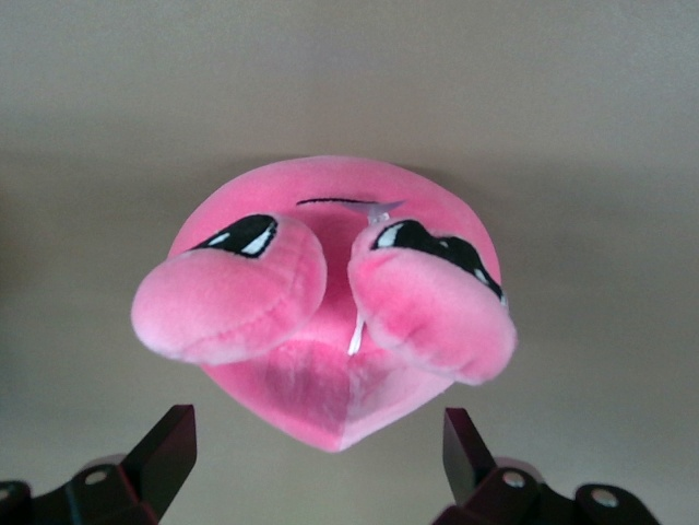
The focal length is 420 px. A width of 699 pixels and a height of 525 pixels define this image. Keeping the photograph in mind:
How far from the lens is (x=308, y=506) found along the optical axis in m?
0.413

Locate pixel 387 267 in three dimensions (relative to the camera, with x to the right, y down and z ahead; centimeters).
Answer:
(1.0, 0.1, 12.1)

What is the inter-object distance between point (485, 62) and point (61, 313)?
35.4 centimetres

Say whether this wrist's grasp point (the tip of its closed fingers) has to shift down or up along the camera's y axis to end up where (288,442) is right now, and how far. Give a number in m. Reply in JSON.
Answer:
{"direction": "down", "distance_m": 0.100}

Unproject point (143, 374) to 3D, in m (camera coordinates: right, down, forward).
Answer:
(-0.174, 0.092, 0.351)

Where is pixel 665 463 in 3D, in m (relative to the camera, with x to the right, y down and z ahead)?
(0.279, 0.177, 0.373)

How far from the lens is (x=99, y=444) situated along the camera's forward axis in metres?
0.387

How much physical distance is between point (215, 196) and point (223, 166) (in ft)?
0.258

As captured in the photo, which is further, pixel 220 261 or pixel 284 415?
pixel 284 415

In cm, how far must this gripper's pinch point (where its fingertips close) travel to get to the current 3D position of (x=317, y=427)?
1.5

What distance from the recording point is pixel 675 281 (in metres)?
0.300

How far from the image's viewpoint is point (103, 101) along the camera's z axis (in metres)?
0.262

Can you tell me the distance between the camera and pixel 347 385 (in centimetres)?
16.1

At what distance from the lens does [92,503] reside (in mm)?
96

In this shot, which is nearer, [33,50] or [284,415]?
[284,415]

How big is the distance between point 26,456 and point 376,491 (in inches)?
13.09

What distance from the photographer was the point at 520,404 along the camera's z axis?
351mm

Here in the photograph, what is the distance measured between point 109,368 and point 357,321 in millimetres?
294

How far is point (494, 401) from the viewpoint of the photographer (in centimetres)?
35.1

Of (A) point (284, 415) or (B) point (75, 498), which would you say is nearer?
(B) point (75, 498)

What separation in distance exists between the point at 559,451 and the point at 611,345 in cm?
11.5

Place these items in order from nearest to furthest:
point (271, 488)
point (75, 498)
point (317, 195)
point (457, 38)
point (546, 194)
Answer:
point (75, 498), point (317, 195), point (457, 38), point (546, 194), point (271, 488)

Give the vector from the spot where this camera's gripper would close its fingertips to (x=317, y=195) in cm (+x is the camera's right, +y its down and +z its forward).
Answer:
(-0.3, -8.8, 0.8)

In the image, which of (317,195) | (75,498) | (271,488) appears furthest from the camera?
(271,488)

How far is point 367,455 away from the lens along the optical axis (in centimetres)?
38.1

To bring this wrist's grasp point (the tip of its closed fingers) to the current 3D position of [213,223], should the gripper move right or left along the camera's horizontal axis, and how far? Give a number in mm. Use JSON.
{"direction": "left", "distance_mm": 51}

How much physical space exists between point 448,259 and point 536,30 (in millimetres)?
190
